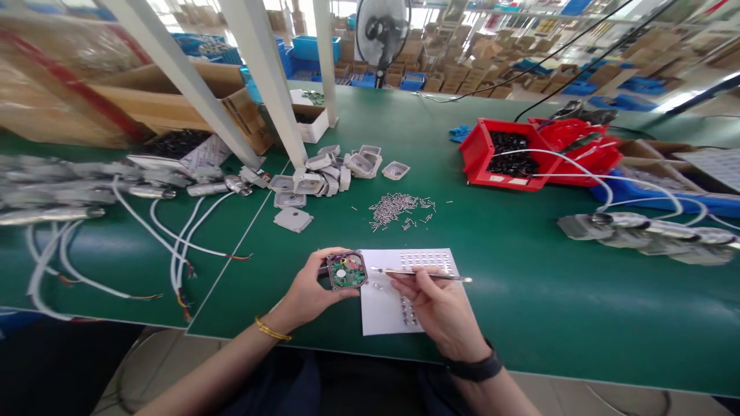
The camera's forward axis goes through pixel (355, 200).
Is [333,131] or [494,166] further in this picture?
[333,131]

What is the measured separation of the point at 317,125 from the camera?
1.760 ft

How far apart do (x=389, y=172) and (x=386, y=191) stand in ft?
0.246

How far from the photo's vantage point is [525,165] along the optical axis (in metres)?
0.461

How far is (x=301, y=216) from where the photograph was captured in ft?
1.241

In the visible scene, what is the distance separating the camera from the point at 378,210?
1.368ft

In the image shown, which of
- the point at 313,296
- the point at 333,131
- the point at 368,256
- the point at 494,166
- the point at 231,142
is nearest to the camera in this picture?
the point at 313,296

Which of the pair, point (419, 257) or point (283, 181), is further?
point (283, 181)

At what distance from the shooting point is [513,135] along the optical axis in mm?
515

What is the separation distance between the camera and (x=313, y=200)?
435mm

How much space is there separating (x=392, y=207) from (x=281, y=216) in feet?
0.810

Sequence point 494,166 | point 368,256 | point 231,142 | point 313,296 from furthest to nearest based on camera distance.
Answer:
point 494,166 > point 231,142 > point 368,256 > point 313,296

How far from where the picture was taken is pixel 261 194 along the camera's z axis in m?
0.448

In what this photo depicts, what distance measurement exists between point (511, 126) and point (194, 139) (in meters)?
0.851

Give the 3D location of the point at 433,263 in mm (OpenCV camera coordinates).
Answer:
(150, 162, 346)

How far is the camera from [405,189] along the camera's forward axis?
47.1 cm

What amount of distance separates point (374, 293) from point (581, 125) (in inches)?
29.18

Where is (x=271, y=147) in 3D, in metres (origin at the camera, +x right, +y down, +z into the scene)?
(-0.260, -0.218, 0.556)

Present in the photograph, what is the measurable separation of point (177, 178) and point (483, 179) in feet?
2.421

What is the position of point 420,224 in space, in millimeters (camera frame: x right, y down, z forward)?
(146, 71, 403)

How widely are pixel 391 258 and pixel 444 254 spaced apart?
0.107 meters

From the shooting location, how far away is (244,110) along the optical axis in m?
0.406

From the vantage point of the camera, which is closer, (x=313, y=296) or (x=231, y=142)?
(x=313, y=296)
